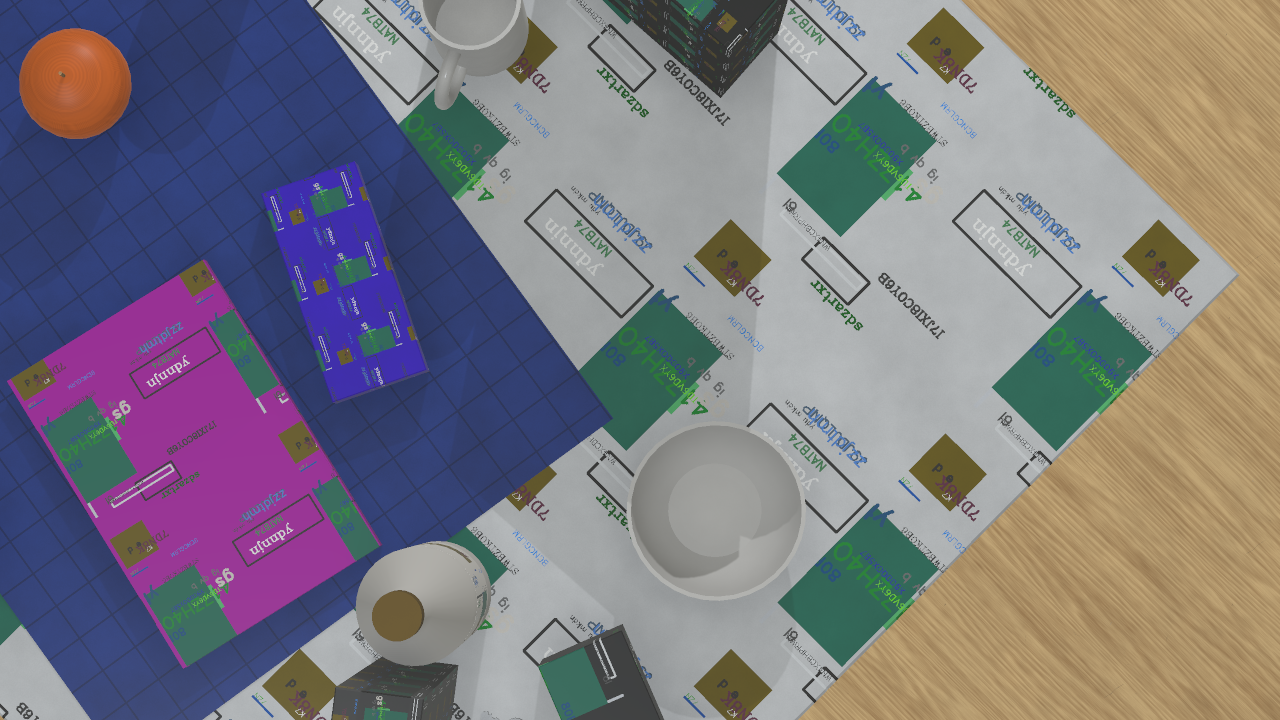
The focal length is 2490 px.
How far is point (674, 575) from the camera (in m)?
1.76
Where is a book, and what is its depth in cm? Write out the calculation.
Position in the image: (194, 463)
Edges: (105, 320), (282, 606)
Span in the image = √((282 - 105)² + (606 - 320)²) = 336 px
Actual span ≈ 24.2 cm
Depth = focal length · actual span / span in the image = 2490 · 24.2 / 336 = 179.3 cm
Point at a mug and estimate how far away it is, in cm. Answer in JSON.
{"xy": [470, 31], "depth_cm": 180.5}
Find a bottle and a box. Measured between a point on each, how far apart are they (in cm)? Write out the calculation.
Bottle: at (422, 602), depth ≈ 151.6 cm
Box: at (345, 282), depth ≈ 177.4 cm
Gap in the image plane ≈ 21.7 cm
Depth gap = 177.4 - 151.6 = 25.8 cm
Total distance = √(gap in the image plane² + depth gap²) = √(21.7² + 25.8²) = 33.7 cm
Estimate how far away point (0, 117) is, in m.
1.81
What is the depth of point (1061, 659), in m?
2.58
